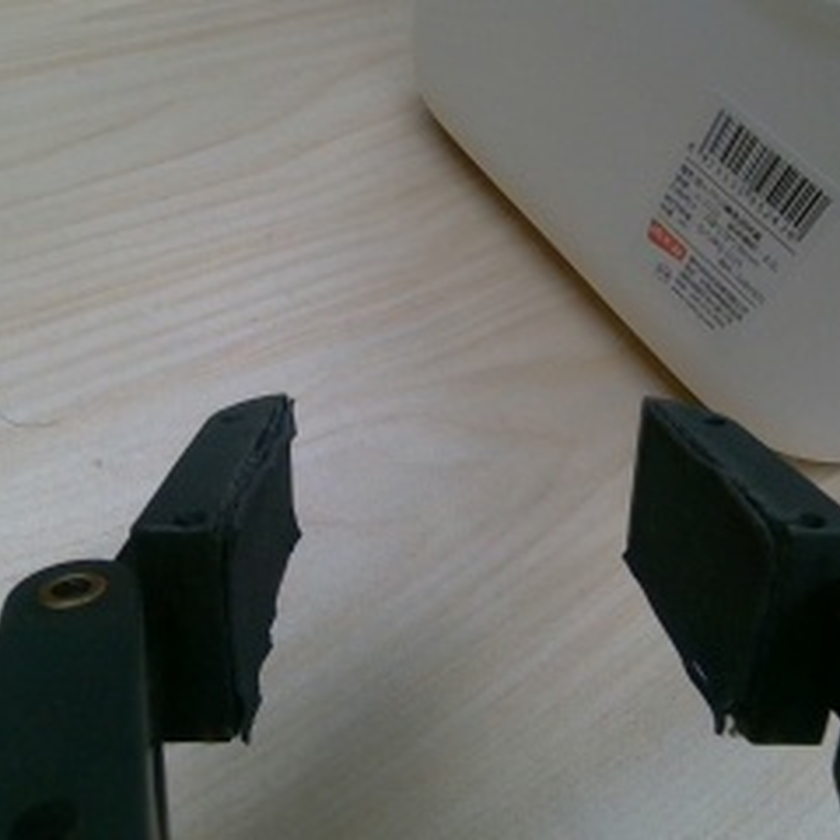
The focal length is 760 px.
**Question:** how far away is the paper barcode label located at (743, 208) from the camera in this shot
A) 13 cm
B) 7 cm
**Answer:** A

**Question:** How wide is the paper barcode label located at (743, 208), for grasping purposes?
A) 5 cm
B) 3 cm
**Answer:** B

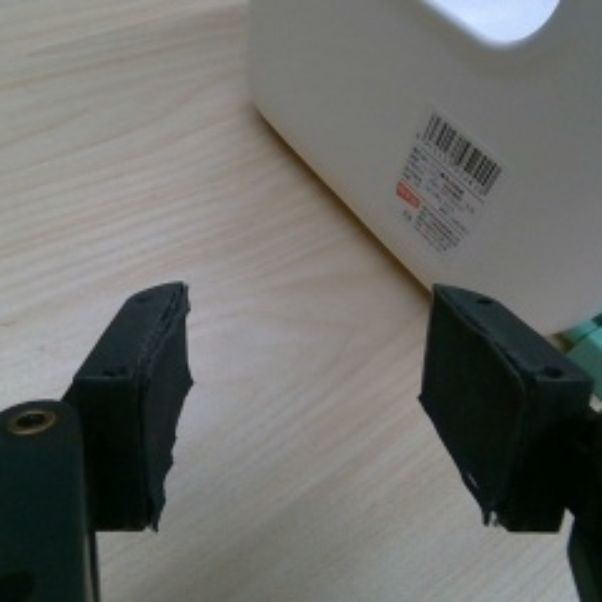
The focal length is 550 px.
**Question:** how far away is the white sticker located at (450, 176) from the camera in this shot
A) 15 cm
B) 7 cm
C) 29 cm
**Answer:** A

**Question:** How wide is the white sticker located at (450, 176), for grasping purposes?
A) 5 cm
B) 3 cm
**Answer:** B

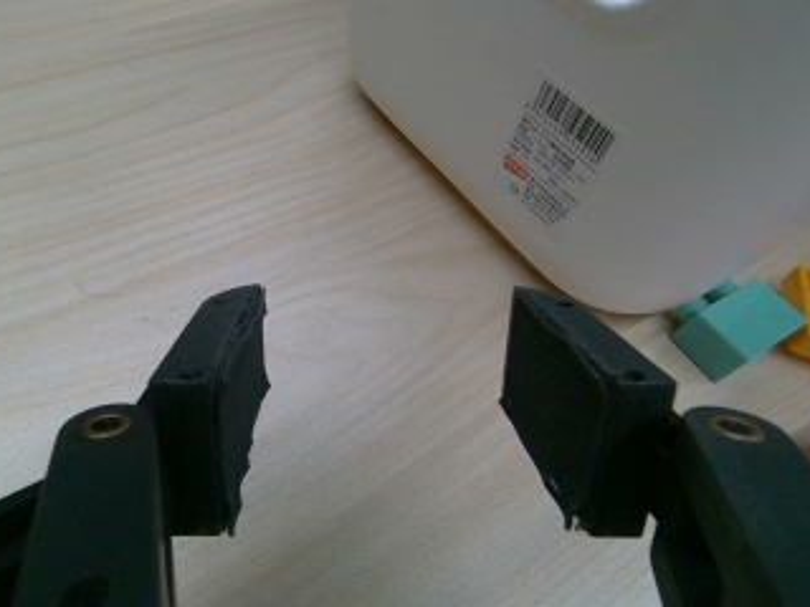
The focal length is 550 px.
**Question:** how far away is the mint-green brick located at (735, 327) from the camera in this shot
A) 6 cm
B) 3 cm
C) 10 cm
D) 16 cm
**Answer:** D

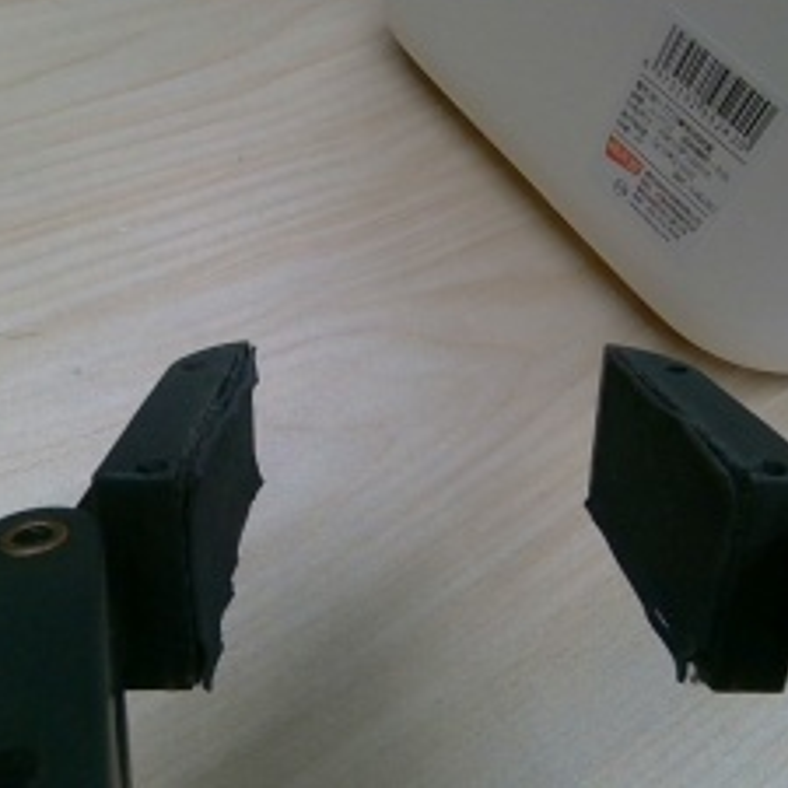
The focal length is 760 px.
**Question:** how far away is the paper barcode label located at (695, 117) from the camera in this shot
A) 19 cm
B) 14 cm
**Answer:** B

